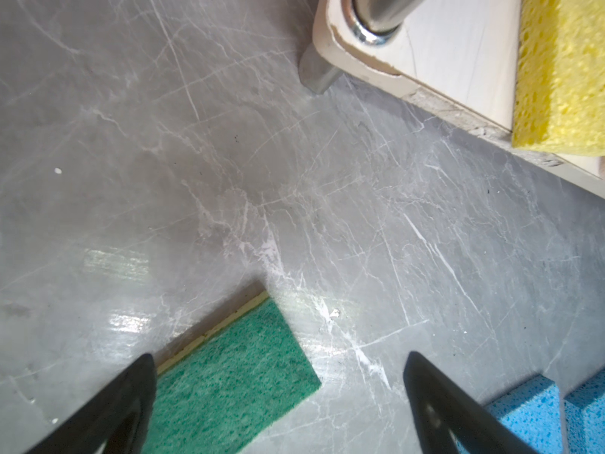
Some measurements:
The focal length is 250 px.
**Question:** pixel <380, 261> or pixel <574, 389> nearer to camera
(A) pixel <574, 389> (B) pixel <380, 261>
**Answer:** (B) pixel <380, 261>

**Question:** pixel <280, 69> or pixel <421, 364> nearer to camera
(A) pixel <421, 364> (B) pixel <280, 69>
**Answer:** (A) pixel <421, 364>

**Question:** pixel <521, 270> or pixel <25, 373> nearer to camera
(A) pixel <25, 373> (B) pixel <521, 270>
**Answer:** (A) pixel <25, 373>

**Question:** Give me the range from the camera to pixel <177, 106>.
(A) 12 inches (B) 6 inches
**Answer:** (B) 6 inches

**Question:** Kindly provide the distance between pixel <280, 69> and pixel <421, 364>.
(A) 4 inches (B) 3 inches (C) 7 inches (D) 11 inches
**Answer:** (C) 7 inches

**Question:** What is the direct line distance between pixel <521, 270> and pixel <380, 261>?
(A) 6 inches (B) 4 inches (C) 3 inches
**Answer:** (A) 6 inches

